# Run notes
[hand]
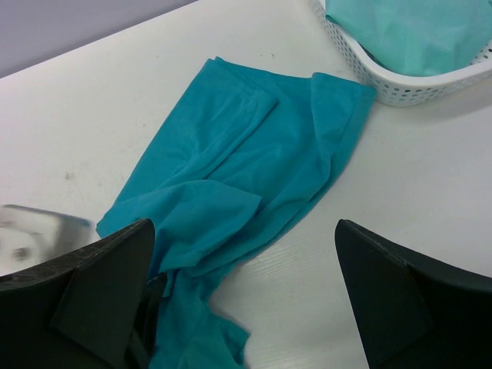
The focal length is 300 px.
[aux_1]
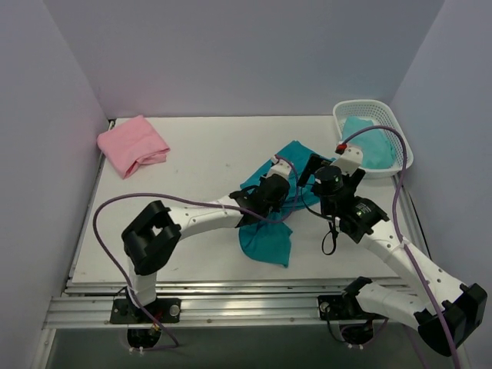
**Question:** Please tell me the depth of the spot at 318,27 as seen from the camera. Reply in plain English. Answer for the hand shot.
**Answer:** Estimated at 0.464 metres.

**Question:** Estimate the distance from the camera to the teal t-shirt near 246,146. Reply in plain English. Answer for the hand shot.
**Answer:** About 0.421 metres from the camera.

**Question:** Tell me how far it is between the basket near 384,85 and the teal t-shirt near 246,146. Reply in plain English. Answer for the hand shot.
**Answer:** That's roughly 0.186 metres.

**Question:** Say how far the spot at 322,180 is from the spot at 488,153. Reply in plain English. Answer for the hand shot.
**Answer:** Close to 0.198 metres.

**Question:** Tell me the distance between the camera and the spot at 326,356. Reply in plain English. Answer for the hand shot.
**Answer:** Approximately 0.324 metres.

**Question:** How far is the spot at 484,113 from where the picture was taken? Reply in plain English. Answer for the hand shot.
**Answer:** Roughly 0.373 metres from the viewpoint.

